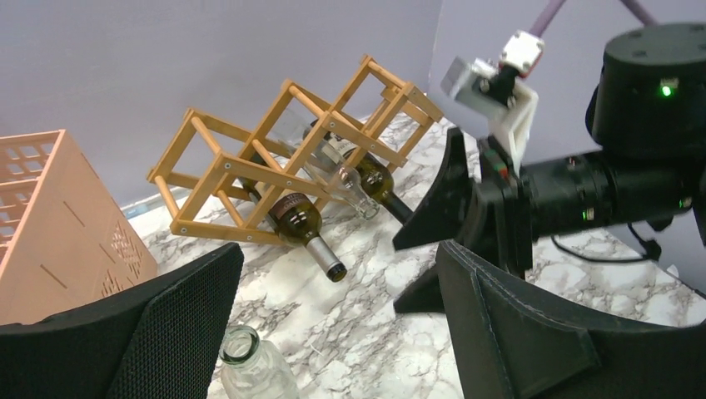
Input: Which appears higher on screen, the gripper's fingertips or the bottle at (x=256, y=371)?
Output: The gripper's fingertips are higher in the image.
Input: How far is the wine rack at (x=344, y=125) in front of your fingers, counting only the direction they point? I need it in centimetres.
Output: 33.0 cm.
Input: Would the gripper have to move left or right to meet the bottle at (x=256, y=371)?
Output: I'd say left.
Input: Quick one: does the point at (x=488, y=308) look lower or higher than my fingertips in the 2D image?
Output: The point at (x=488, y=308) is lower in the 2D image.
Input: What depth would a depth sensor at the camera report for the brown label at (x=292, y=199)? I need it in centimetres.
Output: Roughly 55.2 cm.
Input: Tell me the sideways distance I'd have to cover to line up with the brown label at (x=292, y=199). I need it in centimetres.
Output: I'd say 8.8 cm to the left.
